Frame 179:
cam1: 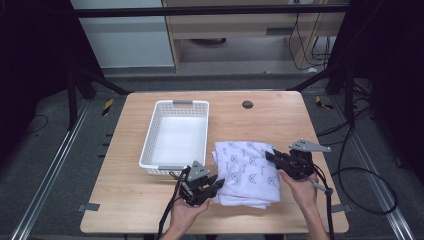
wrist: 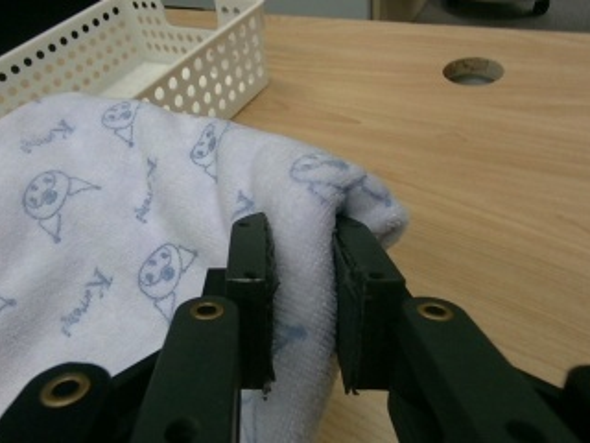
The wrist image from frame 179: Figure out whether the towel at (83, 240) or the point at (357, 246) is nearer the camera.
The point at (357, 246) is closer.
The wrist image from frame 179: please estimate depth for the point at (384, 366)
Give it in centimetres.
The point at (384, 366) sits about 8.0 centimeters away.
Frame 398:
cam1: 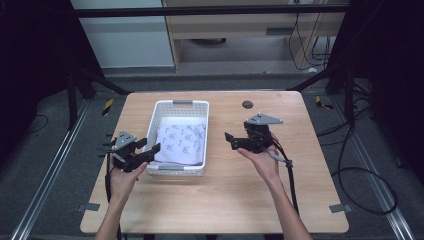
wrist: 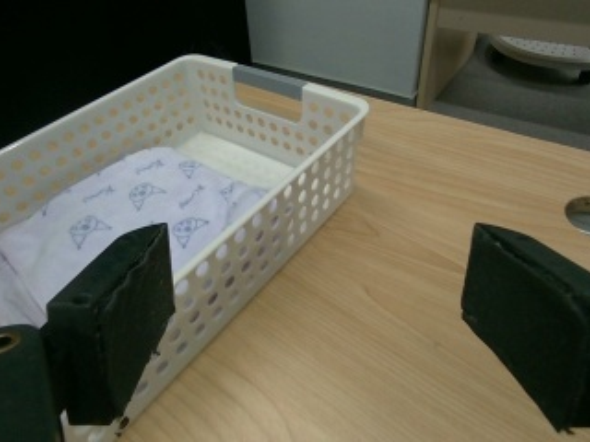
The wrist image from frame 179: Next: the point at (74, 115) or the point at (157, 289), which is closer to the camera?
The nearer one is the point at (157, 289).
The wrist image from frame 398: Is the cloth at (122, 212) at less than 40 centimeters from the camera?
yes
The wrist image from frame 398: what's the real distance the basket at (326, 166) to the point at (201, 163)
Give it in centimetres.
Looks like 16.7 centimeters.
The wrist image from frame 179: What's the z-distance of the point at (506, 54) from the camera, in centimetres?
It's roughly 38.4 centimeters from the lens.
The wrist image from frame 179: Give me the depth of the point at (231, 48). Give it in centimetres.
About 33.5 centimeters.
